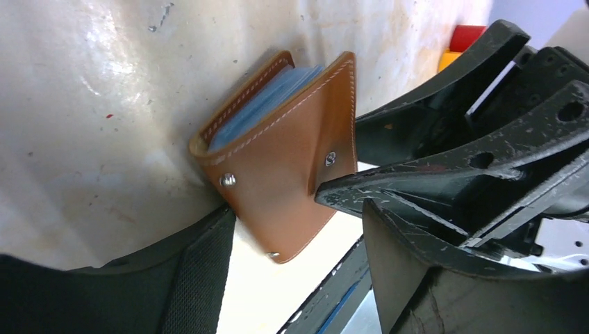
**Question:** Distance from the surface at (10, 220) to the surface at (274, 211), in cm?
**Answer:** 9.7

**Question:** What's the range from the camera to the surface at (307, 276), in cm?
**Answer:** 25.2

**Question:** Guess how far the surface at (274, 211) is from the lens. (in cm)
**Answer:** 15.1

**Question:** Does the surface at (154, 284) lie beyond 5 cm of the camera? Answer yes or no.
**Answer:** Yes

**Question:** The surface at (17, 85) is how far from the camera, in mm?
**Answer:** 76

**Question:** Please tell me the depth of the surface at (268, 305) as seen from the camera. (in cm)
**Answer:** 21.6

